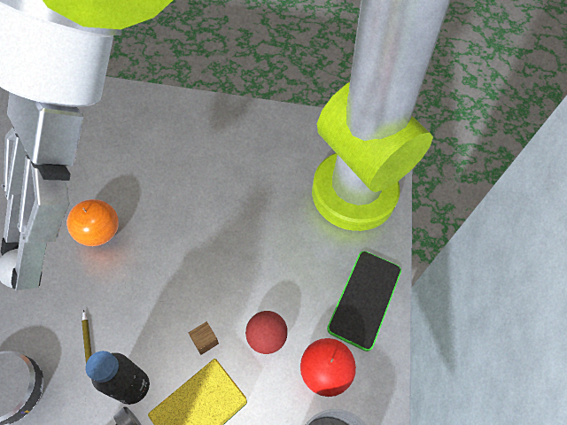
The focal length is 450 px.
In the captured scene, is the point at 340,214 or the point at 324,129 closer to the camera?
the point at 324,129

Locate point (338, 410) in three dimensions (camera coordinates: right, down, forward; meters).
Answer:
(0.064, 0.228, 0.518)

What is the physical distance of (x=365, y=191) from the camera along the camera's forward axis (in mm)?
672

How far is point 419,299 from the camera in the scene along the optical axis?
56.49 inches

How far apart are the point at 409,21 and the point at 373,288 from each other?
38.7 centimetres

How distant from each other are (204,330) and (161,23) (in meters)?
2.104

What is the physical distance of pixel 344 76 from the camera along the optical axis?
2.175 metres

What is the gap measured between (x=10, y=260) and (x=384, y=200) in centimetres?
51.4

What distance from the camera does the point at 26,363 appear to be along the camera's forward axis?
0.570 m

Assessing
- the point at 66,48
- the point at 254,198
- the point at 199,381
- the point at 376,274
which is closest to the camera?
the point at 66,48

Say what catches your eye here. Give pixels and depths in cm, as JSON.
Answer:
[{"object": "ball", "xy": [266, 332], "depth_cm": 58.0}, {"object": "pen", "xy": [86, 336], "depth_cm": 61.5}, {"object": "cube", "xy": [204, 337], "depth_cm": 60.1}, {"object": "sponge", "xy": [201, 399], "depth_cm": 55.4}]

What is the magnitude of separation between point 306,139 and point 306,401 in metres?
0.439

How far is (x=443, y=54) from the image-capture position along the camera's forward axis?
2.284m

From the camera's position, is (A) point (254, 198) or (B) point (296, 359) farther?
(A) point (254, 198)

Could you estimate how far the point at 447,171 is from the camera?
191.6 centimetres

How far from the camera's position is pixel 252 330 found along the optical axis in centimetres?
58.7

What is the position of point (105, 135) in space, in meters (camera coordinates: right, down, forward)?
(-0.312, -0.136, 0.798)

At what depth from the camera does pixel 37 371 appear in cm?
57.9
